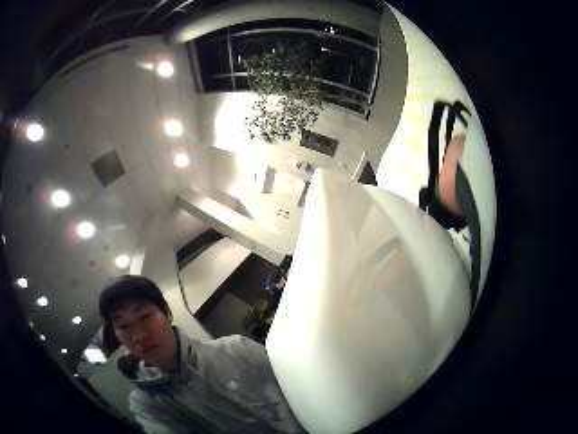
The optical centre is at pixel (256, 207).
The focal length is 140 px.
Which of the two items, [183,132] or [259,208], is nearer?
[183,132]

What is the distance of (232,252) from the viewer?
16.190 ft

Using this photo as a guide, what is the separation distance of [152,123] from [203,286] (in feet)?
14.562

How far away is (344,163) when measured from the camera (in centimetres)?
215.4

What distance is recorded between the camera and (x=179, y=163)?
3267 millimetres

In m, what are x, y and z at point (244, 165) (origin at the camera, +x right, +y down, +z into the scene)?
(-0.315, -1.124, 3.652)

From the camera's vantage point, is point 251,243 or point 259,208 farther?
point 259,208

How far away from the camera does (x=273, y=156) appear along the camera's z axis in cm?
279.5

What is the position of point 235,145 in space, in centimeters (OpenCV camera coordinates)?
(-48.7, -144.8, 309.1)

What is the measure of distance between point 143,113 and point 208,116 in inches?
61.30

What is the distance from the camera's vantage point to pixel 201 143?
3667 mm

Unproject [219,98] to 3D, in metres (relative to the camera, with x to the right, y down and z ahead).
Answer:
(-0.837, -2.460, 2.589)

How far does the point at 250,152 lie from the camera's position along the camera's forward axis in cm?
303.0

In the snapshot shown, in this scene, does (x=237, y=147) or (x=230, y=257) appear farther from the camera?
(x=230, y=257)

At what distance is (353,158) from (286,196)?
1849mm

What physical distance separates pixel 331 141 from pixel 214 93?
9.055 feet

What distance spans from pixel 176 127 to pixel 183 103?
0.595m

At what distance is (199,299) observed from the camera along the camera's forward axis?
3.338 m

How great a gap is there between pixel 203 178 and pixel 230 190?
3.270ft

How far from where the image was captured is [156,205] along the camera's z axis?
320.6 cm

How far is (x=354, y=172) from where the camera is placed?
212.4 centimetres
